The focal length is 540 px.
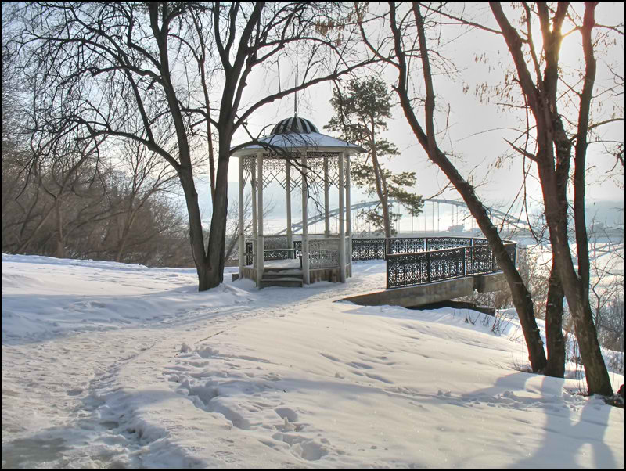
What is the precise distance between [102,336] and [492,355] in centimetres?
550

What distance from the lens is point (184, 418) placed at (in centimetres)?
378

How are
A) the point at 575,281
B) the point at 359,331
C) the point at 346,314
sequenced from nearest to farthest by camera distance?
the point at 575,281 < the point at 359,331 < the point at 346,314

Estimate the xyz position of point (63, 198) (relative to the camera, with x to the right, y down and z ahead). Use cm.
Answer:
(-1223, -182, 2625)

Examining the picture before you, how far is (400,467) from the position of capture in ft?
10.6

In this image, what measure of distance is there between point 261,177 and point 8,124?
33.6ft

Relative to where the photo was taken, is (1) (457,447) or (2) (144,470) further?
(1) (457,447)

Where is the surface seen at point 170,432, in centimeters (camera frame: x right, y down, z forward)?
(-93, 129, 350)

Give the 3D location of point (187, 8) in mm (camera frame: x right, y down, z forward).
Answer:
(-2408, -4343, 10258)

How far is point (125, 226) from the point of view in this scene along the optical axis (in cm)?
3064

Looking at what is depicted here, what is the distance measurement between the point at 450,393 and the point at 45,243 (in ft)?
91.6

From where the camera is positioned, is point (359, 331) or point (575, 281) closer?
point (575, 281)

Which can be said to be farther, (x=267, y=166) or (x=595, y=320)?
(x=267, y=166)

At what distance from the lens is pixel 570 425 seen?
4461mm

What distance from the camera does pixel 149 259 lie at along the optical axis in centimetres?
3447

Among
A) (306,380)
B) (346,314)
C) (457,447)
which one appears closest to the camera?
(457,447)

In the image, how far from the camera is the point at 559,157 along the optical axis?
21.5 ft

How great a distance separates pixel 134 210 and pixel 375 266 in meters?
16.7

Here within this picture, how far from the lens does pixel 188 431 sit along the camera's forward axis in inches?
139

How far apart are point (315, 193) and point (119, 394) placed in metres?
8.14

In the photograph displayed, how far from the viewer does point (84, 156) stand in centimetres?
1076

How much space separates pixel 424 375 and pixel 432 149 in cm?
341

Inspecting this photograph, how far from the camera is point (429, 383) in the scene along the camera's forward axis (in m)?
5.42
